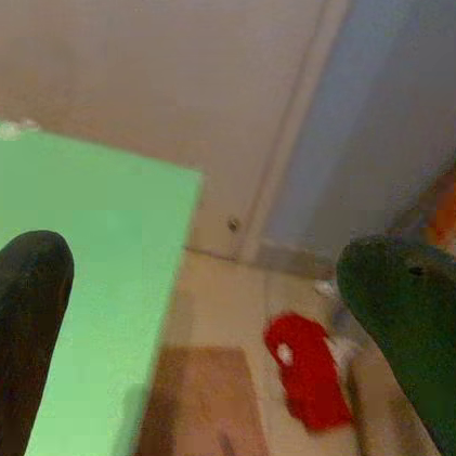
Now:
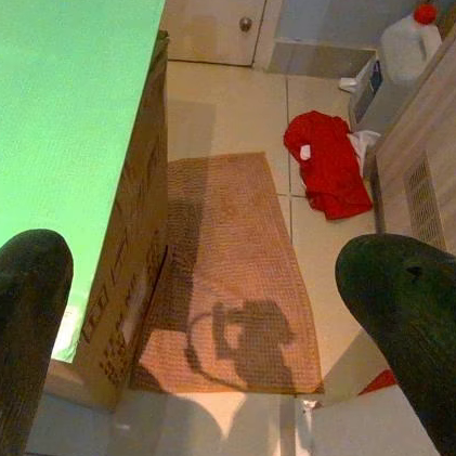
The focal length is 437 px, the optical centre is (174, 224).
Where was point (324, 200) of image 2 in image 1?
[303, 408]
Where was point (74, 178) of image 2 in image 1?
[89, 449]
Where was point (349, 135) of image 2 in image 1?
[326, 341]
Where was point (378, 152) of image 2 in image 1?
[356, 365]
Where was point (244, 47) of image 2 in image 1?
[230, 242]
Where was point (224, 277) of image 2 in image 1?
out of view
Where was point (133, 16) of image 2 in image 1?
[157, 259]
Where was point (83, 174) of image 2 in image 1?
[100, 445]
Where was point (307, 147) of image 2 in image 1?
[286, 350]
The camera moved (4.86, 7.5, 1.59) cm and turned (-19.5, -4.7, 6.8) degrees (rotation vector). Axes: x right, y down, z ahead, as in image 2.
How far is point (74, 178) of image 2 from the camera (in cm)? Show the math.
Match in image 1: (89, 449)
Lens distortion: small
With the camera's turn undone = (89, 449) rotated by (19.5, 4.7, -6.8) degrees = (149, 288)
Shift in y = 288 - 178 = 110 px
Pixels from centre = 288 - 224 = 64 px
Depth = (focal length * move down - pixels from centre * move ahead) / shift = (437 * 7.5 - 64 * 1.59) / 110 = (3277.5 - 101.76) / 110 = 3175.74 / 110 = 28.9 cm
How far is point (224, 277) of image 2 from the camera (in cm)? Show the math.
Match in image 1: out of view, so can't triangulate
Depth by eye: about 85.0 cm
